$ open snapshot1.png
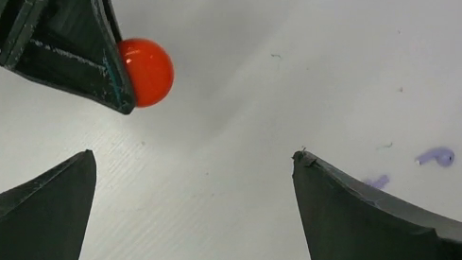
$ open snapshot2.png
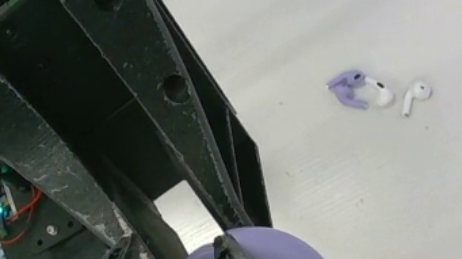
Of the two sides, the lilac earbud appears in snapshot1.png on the right.
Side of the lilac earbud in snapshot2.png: right.
